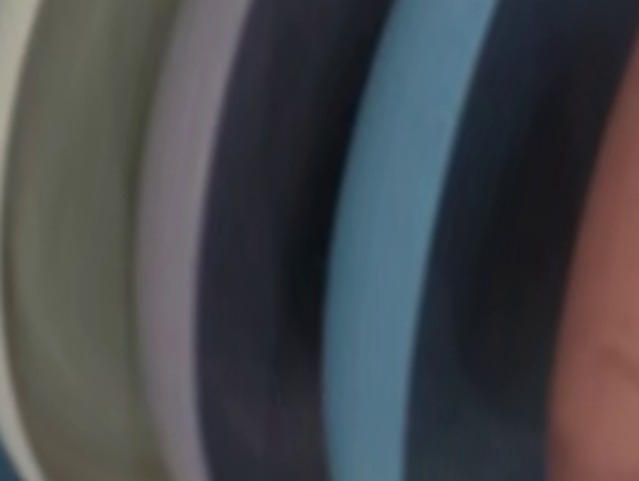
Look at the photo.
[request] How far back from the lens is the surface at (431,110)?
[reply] 18.9 cm
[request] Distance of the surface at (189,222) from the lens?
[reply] 21.5 cm
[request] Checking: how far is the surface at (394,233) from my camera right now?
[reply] 19.6 cm
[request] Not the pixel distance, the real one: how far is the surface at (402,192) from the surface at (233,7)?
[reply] 4.2 cm
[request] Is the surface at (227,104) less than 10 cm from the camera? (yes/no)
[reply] no
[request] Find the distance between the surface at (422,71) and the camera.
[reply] 19.0 cm
